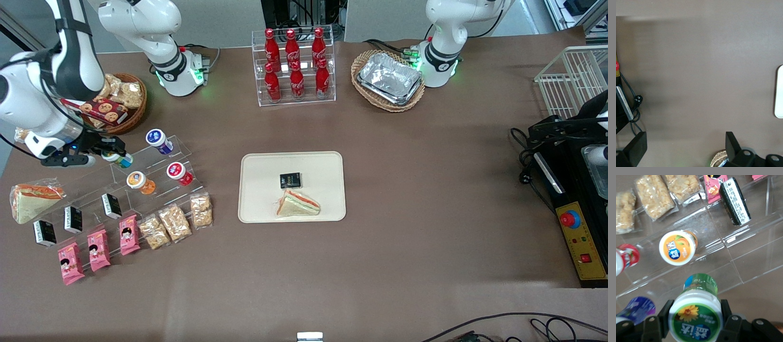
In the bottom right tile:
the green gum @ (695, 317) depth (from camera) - 12.4 cm
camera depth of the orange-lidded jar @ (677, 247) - 20.9 cm
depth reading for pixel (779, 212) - 33.4 cm
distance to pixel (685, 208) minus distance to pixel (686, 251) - 14.3 cm
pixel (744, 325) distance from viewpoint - 9.9 cm
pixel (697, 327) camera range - 12.6 cm
